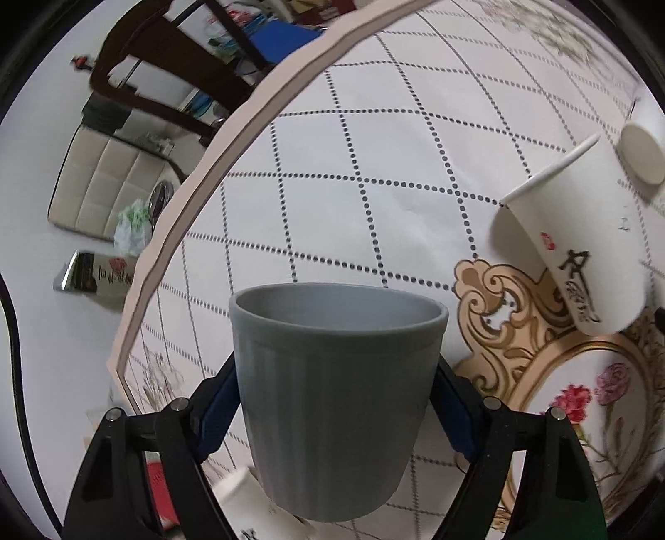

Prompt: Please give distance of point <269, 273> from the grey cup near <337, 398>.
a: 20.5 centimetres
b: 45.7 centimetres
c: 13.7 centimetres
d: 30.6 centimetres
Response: c

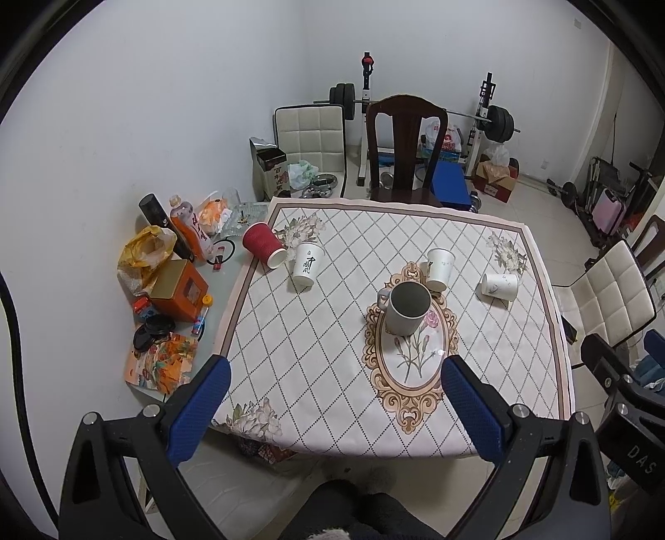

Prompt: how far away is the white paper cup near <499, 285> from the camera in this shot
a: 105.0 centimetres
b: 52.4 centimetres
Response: b

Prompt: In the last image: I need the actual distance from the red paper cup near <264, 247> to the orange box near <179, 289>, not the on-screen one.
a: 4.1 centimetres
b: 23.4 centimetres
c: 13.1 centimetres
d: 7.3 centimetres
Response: b

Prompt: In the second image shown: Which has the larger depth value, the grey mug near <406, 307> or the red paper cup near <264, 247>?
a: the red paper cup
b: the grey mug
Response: a

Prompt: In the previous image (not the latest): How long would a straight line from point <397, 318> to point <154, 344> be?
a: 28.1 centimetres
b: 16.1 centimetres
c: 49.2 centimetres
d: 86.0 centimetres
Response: a

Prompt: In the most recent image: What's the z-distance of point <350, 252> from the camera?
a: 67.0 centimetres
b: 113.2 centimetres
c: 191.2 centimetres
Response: a

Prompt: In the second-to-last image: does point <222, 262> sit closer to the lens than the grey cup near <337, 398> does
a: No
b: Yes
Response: a

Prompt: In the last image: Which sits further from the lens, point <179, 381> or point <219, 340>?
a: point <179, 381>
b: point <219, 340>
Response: b

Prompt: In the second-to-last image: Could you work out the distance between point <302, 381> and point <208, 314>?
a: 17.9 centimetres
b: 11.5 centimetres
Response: a

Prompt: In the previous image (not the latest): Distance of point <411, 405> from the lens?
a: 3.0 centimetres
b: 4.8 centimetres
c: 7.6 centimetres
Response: c

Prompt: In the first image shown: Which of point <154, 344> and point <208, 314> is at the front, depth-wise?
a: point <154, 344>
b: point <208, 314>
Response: b

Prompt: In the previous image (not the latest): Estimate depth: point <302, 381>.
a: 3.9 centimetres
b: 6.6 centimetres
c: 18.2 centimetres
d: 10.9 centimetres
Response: b

